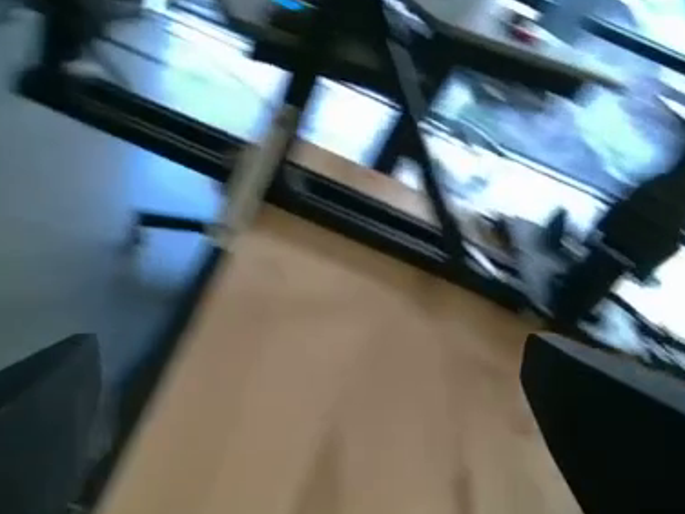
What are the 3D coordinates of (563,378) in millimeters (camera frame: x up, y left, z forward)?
(-20, -35, 100)

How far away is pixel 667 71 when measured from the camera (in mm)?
3370

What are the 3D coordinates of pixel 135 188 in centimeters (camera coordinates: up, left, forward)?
(23.7, 71.9, 197.0)

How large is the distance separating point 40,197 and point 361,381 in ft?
5.28

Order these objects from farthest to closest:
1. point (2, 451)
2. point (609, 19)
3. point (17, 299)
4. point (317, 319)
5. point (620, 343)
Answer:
point (609, 19), point (17, 299), point (620, 343), point (317, 319), point (2, 451)

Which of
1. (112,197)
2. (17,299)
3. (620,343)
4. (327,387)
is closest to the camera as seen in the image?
(327,387)

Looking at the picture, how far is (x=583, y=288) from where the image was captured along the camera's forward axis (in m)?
0.64

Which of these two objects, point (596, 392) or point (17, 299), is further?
point (17, 299)

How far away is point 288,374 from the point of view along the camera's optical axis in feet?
1.43

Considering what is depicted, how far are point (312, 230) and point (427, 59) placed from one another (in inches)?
21.44

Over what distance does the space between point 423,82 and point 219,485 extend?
33.93 inches

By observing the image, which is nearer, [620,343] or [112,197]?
[620,343]

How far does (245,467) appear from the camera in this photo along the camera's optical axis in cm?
35.9

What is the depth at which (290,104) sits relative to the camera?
1.814 feet

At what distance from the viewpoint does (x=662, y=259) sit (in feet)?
1.97

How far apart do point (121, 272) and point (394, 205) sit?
1168mm

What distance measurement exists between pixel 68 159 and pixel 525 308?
1774mm

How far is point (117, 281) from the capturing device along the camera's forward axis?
159.5cm

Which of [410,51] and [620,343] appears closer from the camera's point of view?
[620,343]

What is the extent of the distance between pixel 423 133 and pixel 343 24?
4.94 inches

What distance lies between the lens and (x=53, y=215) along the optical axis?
1.69 m

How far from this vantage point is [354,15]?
509mm

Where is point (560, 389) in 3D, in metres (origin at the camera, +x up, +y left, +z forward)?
(-0.022, -0.035, 0.101)
